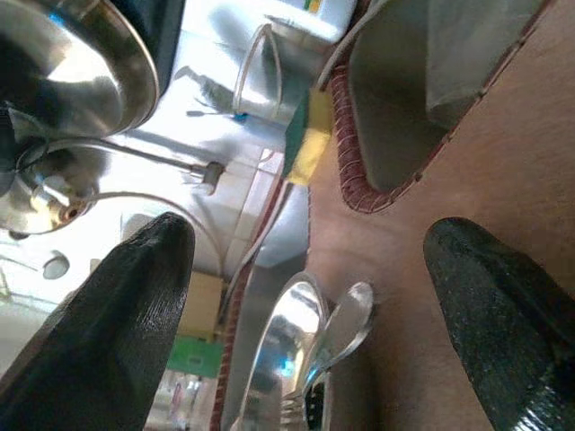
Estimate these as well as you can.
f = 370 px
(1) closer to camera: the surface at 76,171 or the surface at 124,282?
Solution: surface at 124,282
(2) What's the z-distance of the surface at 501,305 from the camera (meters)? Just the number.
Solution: 0.068
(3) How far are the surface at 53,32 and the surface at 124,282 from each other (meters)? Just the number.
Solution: 0.491
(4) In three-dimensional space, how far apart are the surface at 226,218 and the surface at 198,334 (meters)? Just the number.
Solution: 0.231
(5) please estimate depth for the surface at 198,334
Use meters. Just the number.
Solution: 0.701
